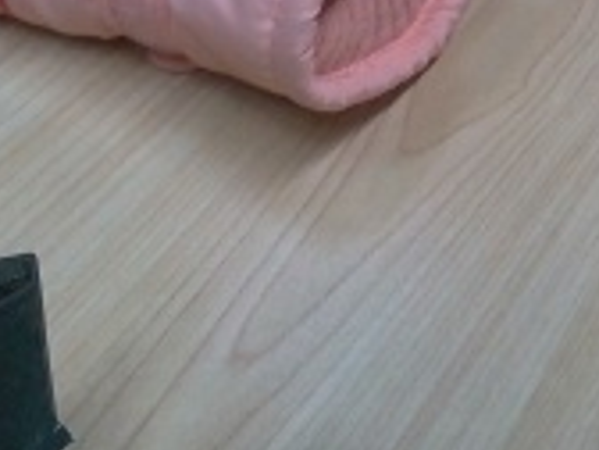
camera-nearest of the spot at [254, 208] and the spot at [247, 419] = spot at [247, 419]
camera-nearest of the spot at [205, 255] and the spot at [490, 441] = spot at [490, 441]
camera-nearest of the spot at [347, 191] and the spot at [76, 83] = spot at [347, 191]
the spot at [283, 251] depth estimate (cm) = 15
